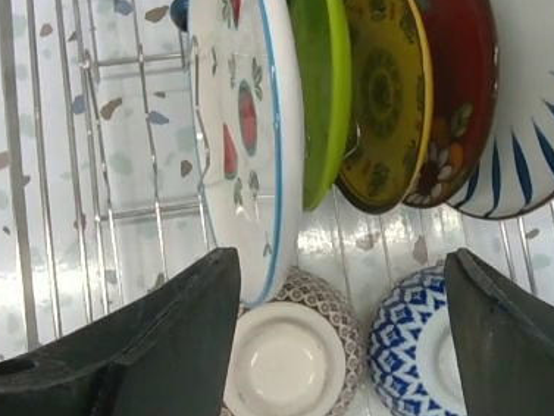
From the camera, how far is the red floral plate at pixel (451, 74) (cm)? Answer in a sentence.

Looking through the camera, the red floral plate at pixel (451, 74) is about 32.3 centimetres away.

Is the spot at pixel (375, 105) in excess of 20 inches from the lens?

No.

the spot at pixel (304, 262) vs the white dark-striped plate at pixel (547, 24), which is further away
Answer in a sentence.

Looking at the spot at pixel (304, 262) and the white dark-striped plate at pixel (547, 24), the one further back is the spot at pixel (304, 262).

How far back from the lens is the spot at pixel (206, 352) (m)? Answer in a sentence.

The camera sees the spot at pixel (206, 352) at a depth of 0.120 metres.

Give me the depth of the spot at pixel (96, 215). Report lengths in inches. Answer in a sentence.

In this image, the depth of the spot at pixel (96, 215) is roughly 16.7 inches.

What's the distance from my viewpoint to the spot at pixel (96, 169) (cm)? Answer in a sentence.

In camera coordinates, the spot at pixel (96, 169) has a depth of 43.3 centimetres.

